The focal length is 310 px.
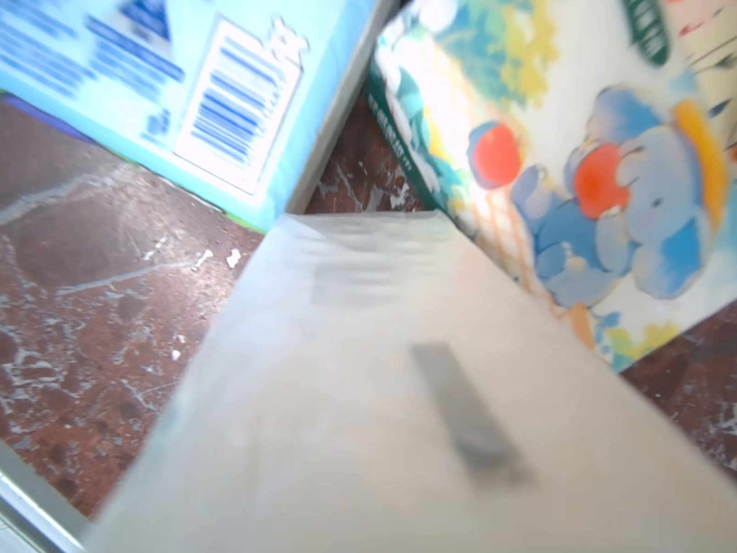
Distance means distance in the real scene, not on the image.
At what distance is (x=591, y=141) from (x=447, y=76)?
4.9cm

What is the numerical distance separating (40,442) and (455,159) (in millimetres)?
235

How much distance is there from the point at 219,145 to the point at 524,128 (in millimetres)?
91

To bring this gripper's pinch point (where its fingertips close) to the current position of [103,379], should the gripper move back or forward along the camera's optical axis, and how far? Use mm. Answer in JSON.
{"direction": "forward", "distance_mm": 66}

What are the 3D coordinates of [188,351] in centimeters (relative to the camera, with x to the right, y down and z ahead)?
(-9.1, 3.6, 16.1)

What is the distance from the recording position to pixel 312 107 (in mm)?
92

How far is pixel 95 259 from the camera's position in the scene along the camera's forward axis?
0.496 ft

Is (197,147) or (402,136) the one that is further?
(402,136)

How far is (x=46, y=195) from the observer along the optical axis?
0.478ft

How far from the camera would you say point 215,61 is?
8.6 cm

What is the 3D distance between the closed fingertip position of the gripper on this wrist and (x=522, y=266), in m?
0.07

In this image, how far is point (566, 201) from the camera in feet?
0.32

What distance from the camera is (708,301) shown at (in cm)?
10.7

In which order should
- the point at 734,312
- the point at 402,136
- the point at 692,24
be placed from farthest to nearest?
the point at 734,312, the point at 692,24, the point at 402,136

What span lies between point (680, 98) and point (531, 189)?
2.18 inches

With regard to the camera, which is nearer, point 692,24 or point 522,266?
point 522,266

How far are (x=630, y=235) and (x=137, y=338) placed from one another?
0.21m

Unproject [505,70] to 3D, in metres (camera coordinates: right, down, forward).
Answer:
(0.041, -0.057, 0.091)

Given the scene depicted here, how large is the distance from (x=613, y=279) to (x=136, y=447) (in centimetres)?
23.0

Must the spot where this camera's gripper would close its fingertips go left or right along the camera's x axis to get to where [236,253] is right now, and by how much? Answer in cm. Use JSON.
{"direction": "left", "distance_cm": 6.8}

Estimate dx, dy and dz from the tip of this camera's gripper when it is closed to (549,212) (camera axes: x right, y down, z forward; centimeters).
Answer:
(5.4, -7.0, 0.3)

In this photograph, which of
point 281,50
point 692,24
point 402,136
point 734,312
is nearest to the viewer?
point 281,50

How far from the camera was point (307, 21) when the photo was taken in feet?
0.28

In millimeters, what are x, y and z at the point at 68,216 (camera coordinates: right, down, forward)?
(-137, -26, 148)

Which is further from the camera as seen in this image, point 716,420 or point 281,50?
point 716,420

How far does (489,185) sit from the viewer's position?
3.82 inches

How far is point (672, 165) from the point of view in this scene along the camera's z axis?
9.8 cm
